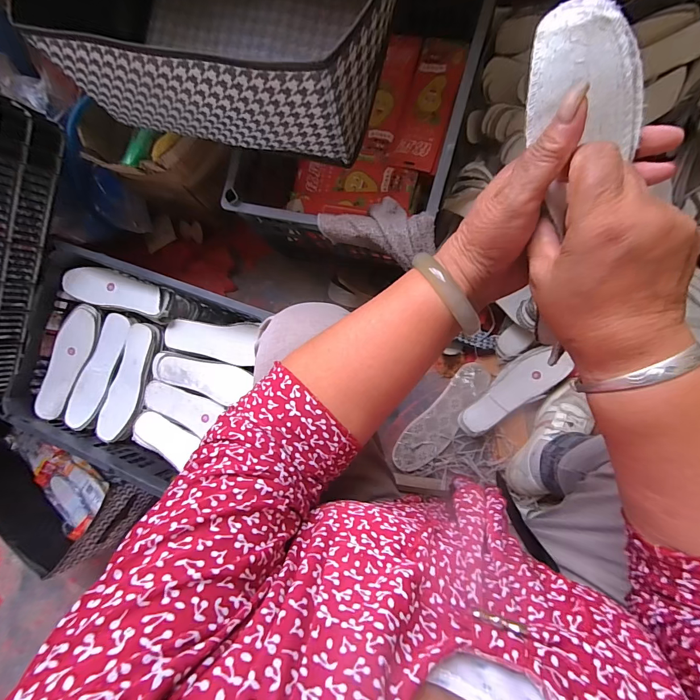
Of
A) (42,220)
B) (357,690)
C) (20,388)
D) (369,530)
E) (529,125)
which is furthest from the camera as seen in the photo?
(20,388)

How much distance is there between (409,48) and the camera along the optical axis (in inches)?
30.01

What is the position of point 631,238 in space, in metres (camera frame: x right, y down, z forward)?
(0.138, -0.054, 0.191)

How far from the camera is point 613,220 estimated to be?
19.3 centimetres

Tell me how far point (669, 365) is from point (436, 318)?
13.0 cm

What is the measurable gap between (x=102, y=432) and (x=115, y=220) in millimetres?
456

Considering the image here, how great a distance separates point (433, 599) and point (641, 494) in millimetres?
150

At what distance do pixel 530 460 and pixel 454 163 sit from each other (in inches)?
20.26

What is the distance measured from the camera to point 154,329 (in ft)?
2.23

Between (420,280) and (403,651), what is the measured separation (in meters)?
0.23

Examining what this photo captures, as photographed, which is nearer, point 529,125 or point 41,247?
point 529,125

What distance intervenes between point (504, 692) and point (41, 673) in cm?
21.5

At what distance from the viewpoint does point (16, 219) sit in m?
0.59

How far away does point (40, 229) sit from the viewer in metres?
0.63

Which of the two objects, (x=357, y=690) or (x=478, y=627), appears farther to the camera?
(x=478, y=627)

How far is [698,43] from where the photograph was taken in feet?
2.06

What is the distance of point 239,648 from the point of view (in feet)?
0.52

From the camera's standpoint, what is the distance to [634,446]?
0.23 metres

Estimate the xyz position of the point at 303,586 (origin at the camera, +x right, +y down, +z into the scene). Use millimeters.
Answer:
(-27, 134, 198)

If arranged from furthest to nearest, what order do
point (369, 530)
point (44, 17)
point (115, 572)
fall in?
point (44, 17)
point (369, 530)
point (115, 572)

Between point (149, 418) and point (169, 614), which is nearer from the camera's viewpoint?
point (169, 614)

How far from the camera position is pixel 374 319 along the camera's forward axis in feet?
0.90

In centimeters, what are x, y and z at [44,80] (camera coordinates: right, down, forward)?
(-52.8, -46.1, 63.8)
